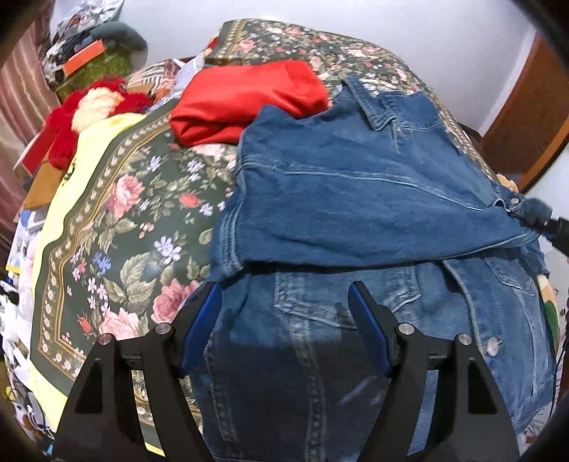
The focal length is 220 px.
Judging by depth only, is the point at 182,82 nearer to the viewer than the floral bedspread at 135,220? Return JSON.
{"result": false}
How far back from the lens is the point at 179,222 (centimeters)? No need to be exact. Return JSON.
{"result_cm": 19}
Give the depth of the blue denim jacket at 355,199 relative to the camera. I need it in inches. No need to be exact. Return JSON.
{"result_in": 8}
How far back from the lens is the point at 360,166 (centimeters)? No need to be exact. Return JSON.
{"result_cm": 22}
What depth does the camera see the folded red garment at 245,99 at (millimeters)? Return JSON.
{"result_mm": 270}
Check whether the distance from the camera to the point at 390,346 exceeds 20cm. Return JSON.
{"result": false}
